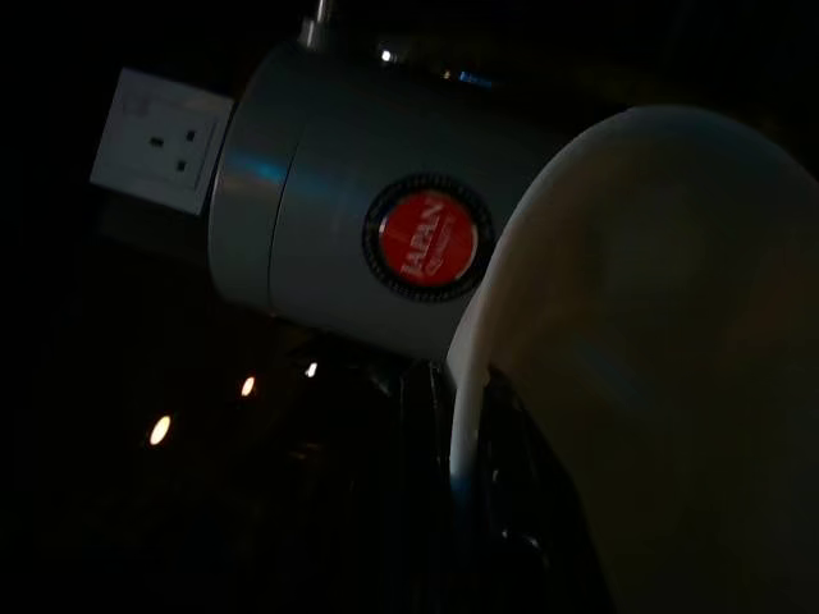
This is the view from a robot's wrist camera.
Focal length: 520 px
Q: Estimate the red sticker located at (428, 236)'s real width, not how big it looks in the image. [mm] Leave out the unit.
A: 35
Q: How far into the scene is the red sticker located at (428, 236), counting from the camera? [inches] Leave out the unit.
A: 7.5
